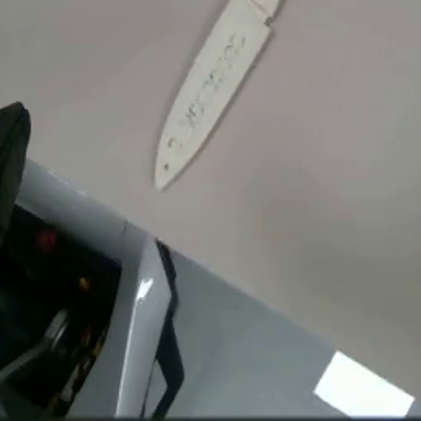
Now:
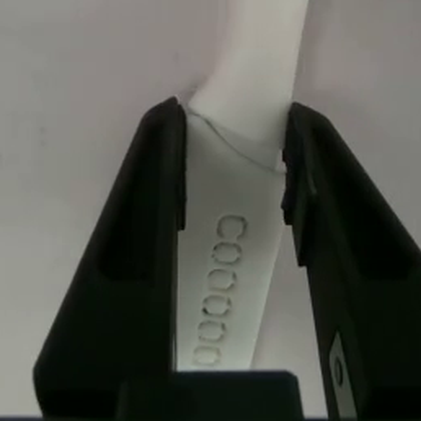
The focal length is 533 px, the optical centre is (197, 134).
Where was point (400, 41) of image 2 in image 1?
out of view
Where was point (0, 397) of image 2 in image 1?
[108, 122]
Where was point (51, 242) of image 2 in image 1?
[161, 28]
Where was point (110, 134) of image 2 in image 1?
out of view
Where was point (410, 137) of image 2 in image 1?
[372, 5]
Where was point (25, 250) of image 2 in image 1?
[146, 31]
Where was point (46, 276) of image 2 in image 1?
[153, 48]
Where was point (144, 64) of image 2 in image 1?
out of view
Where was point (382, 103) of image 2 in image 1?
out of view
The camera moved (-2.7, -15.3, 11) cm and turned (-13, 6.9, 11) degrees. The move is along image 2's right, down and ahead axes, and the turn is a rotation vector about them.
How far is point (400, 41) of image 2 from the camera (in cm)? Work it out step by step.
In image 1: out of view, so can't triangulate
Depth ≈ 16.4 cm
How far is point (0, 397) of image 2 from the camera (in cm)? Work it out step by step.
In image 1: (108, 122)
Lens distortion: small
Without the rotation = (108, 122) rotated by (13, -6.9, -11) degrees = (24, 22)
Shift in y = 22 − 397 = -375 px
Pixels from centre = 22 − 134 = -112 px
Depth = (focal length × move down − pixels from centre × move ahead) / shift = (533 × (-15.3) − (-112) × 11) / (-375) = (-8154.9 − (-1232)) / (-375) = -6922.9 / (-375) = 18.5 cm
